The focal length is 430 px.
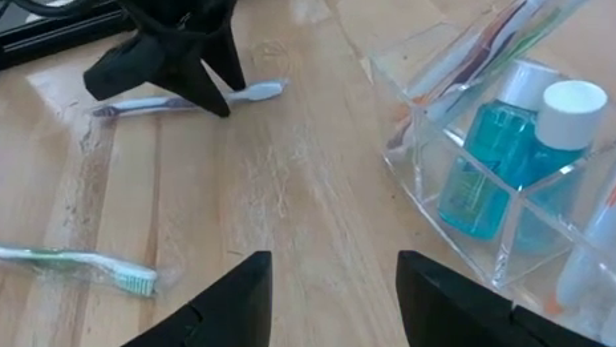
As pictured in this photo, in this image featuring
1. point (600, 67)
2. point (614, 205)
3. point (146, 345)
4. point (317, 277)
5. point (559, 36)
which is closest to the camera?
point (146, 345)

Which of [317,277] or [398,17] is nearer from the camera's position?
[317,277]

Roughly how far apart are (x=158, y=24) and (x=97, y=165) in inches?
5.52

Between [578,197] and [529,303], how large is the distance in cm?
6.1

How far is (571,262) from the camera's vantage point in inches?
7.61

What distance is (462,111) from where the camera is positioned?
9.40 inches

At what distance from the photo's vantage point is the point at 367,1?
1.532 feet

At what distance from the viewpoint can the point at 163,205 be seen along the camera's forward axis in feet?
1.040

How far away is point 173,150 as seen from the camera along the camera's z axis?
359mm

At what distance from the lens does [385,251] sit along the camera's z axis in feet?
0.836

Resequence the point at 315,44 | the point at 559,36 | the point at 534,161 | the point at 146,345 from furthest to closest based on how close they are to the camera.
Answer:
the point at 315,44
the point at 559,36
the point at 534,161
the point at 146,345

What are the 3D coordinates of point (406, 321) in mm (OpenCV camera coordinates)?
(23, 34, 99)

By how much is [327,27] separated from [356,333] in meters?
0.322

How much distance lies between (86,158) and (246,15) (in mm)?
246

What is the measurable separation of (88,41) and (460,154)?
50.4 centimetres

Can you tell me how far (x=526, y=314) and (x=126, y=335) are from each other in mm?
239

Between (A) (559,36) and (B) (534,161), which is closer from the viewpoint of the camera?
(B) (534,161)

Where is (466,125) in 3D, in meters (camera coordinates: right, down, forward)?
(0.089, -0.027, 0.247)

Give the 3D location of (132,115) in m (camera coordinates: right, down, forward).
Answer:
(-0.169, -0.056, 0.408)

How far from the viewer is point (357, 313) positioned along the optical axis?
23.2 centimetres

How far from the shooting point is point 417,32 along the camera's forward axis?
40.7 cm

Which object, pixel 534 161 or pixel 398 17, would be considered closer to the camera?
pixel 534 161

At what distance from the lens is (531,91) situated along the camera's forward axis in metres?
0.203
